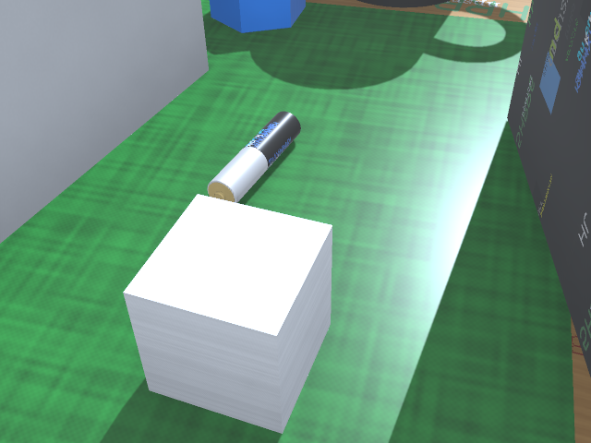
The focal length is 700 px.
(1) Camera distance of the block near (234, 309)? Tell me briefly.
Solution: Depth: 142 mm.
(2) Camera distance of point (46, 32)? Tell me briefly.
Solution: Depth: 202 mm.
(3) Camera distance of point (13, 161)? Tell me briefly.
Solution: Depth: 205 mm.
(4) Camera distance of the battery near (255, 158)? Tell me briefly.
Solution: Depth: 223 mm.
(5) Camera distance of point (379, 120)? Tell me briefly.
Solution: Depth: 255 mm.
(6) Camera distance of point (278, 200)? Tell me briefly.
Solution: Depth: 222 mm.
